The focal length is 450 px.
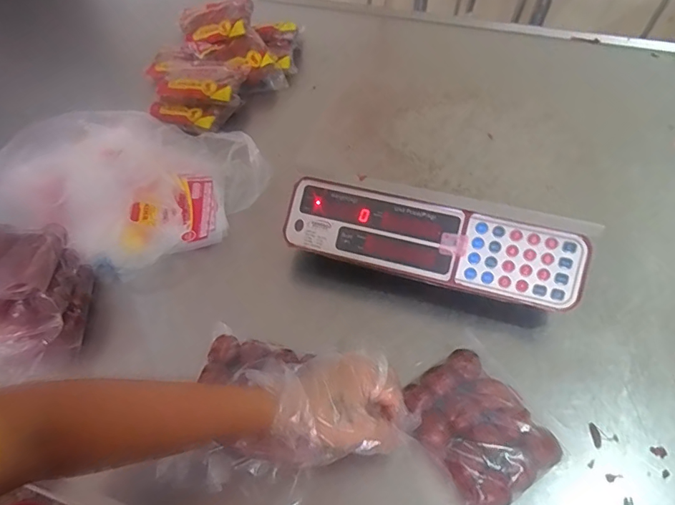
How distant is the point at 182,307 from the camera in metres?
0.54

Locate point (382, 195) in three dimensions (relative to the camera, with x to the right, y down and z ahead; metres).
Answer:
(0.053, -0.068, 0.534)

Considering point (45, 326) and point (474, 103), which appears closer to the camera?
point (45, 326)

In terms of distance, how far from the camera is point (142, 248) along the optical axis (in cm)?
56.7

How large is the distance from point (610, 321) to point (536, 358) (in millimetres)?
113

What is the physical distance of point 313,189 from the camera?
0.57 meters

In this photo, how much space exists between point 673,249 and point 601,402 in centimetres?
27.4

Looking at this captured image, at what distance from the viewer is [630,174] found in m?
0.72

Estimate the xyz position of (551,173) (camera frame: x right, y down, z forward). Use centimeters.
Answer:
(25.7, -9.5, 55.0)

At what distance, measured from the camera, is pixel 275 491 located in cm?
41.5

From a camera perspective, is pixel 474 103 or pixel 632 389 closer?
pixel 632 389

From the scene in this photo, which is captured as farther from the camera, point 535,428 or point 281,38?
point 281,38

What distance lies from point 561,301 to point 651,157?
400mm

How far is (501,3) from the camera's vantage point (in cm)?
198.4

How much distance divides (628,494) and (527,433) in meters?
0.10

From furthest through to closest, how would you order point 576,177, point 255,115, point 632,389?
point 255,115
point 576,177
point 632,389

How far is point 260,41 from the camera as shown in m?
0.82

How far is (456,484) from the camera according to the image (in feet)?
1.35

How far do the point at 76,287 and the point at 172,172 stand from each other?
226 mm

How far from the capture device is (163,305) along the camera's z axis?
0.55m

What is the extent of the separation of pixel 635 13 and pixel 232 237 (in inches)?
86.90

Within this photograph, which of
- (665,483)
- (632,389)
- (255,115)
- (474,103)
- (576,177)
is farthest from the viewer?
(255,115)

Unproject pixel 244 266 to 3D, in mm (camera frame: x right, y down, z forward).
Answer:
(-123, 18, 584)
